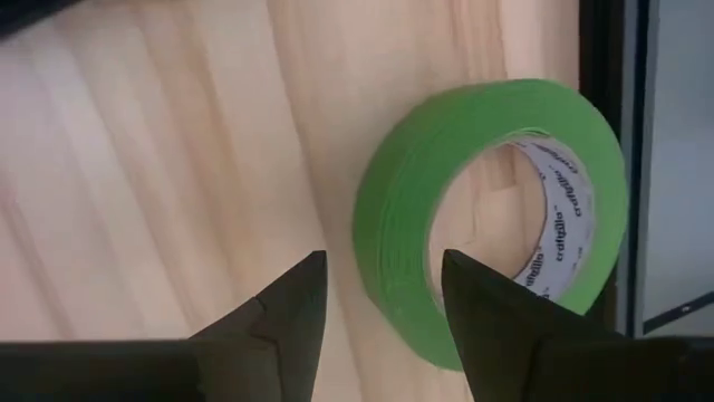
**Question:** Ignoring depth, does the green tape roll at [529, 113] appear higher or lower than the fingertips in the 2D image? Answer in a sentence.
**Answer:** The green tape roll at [529, 113] is higher in the 2D image.

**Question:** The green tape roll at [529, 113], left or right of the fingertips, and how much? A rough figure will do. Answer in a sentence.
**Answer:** Lining my fingers up with the green tape roll at [529, 113] takes a sideways move of 2 in right.

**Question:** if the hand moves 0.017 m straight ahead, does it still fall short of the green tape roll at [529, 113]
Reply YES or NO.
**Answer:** YES

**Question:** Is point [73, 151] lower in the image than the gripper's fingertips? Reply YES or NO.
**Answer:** NO.

